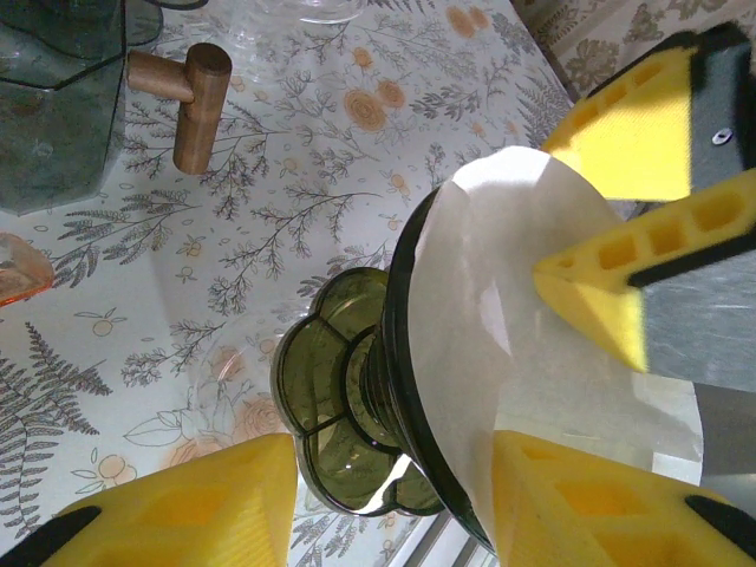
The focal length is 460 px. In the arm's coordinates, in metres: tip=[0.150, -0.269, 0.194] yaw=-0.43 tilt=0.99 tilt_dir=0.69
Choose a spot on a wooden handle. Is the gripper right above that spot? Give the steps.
Wooden handle: pixel (197, 83)
Where the gripper would land: (390, 452)
Offset right in the image ~ -0.039 m
Offset up in the image ~ 0.158 m
Image right, in the arm's axes = (cos(yaw), sin(yaw)) = (cos(-0.43), sin(-0.43)) = (0.909, -0.417)
Image up, in the arm's axes = (-sin(yaw), cos(yaw)) = (0.417, 0.909)
Move = offset right * image right + offset up * image up = -0.039 * (0.909, -0.417) + 0.158 * (0.417, 0.909) = (0.030, 0.160) m
New position = tip + move = (0.150, -0.269) + (0.030, 0.160) = (0.180, -0.109) m
Length of the move = sqrt(0.030**2 + 0.160**2) = 0.163 m
Lined up (within 0.02 m)? 0.163 >= 0.02, so no
